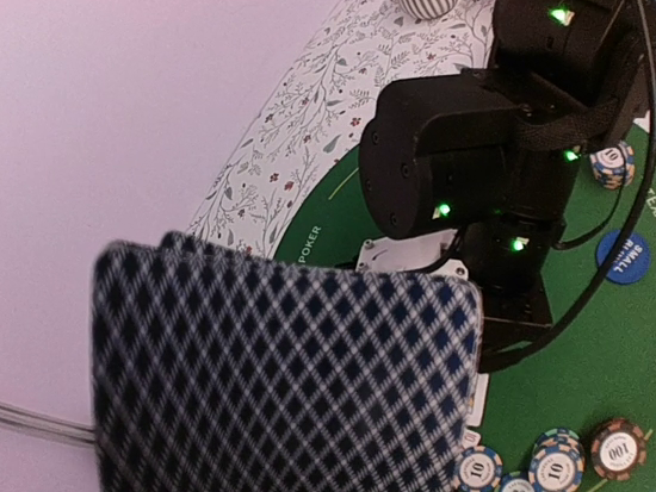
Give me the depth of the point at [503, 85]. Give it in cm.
Approximately 16.8 cm.
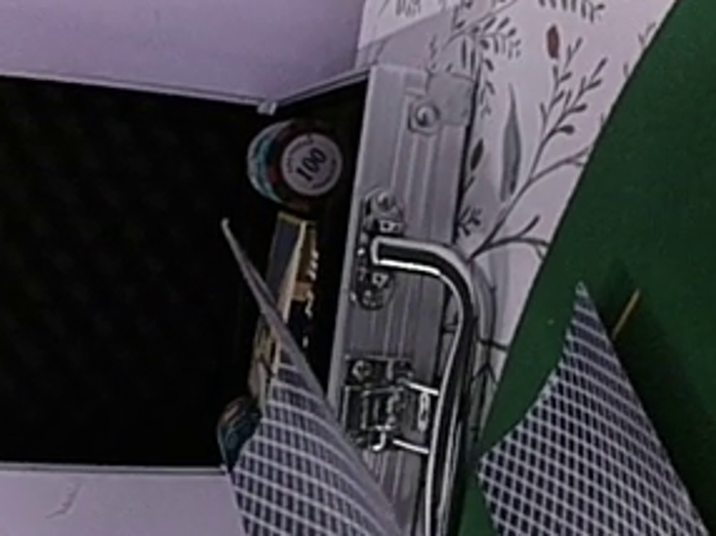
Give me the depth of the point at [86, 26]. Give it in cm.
Approximately 44.0 cm.
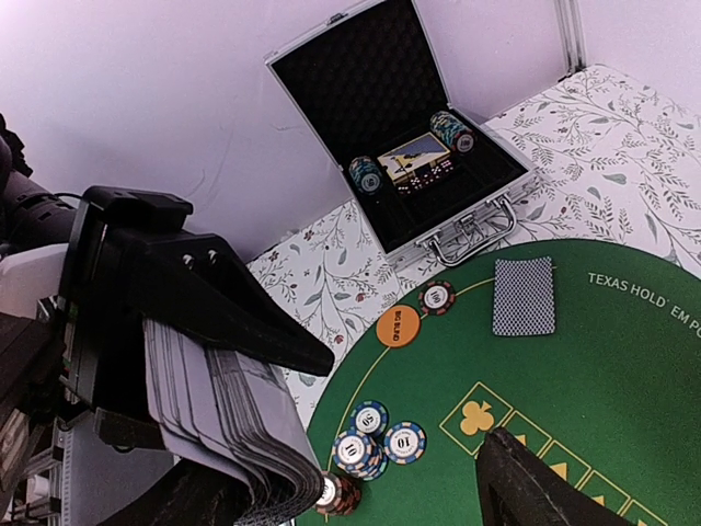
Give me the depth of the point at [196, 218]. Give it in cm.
Approximately 57.1 cm.
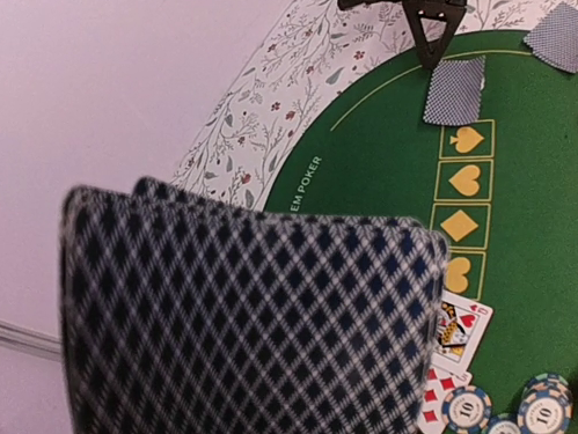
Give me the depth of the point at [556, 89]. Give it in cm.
Approximately 31.3 cm.
